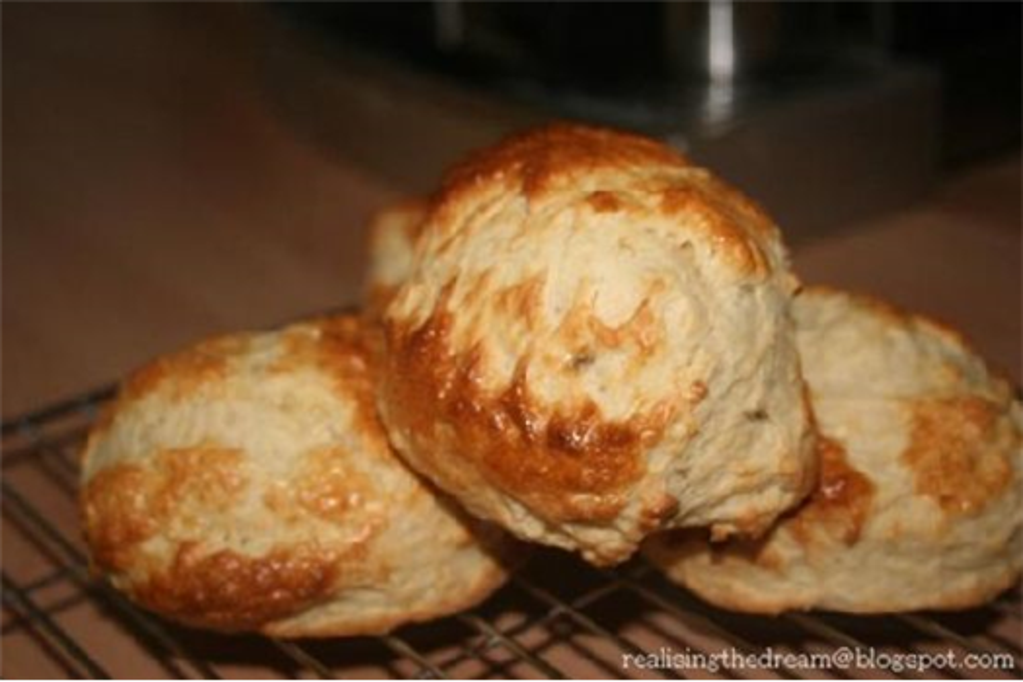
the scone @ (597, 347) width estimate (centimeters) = 7.2
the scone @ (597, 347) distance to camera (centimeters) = 32.9
